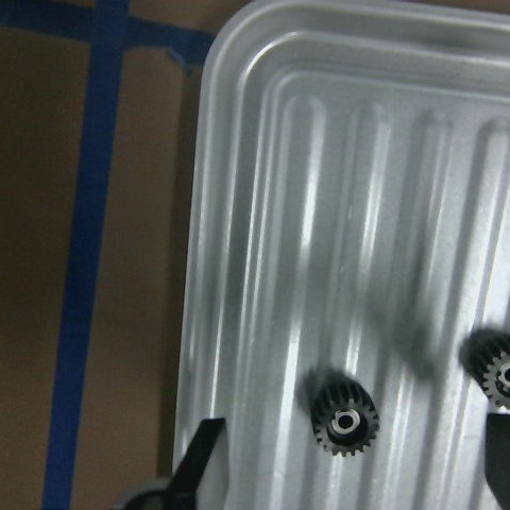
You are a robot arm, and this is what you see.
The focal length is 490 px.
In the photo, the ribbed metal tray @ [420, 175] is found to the right of the gripper.
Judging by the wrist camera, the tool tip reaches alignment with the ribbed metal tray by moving up.
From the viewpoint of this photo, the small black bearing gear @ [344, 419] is 16 centimeters away.
